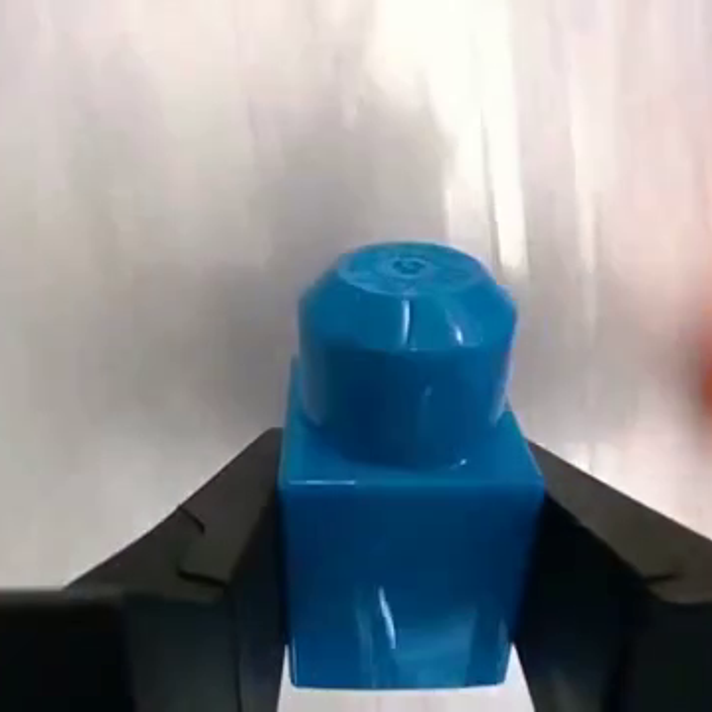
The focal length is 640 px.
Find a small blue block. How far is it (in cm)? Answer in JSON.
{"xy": [402, 475], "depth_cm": 7.5}
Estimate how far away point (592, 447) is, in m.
0.123
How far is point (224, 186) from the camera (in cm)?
11.5
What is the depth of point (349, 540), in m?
0.076
